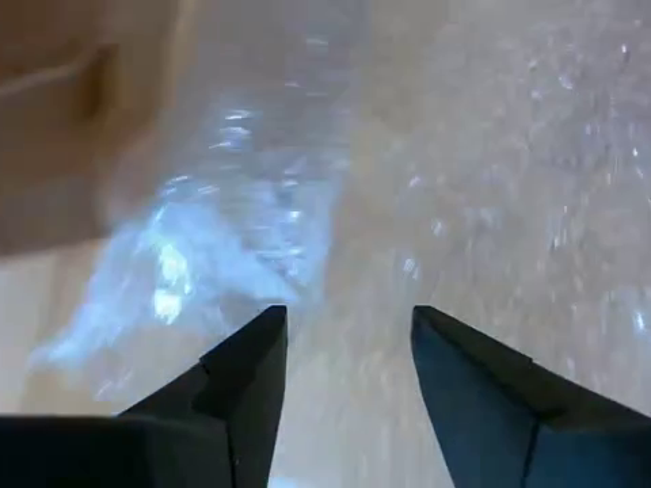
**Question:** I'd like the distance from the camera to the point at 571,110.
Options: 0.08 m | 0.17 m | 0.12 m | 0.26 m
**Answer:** 0.17 m

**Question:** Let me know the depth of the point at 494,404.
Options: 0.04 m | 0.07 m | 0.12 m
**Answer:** 0.07 m

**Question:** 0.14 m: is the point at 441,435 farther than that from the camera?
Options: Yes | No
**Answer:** No

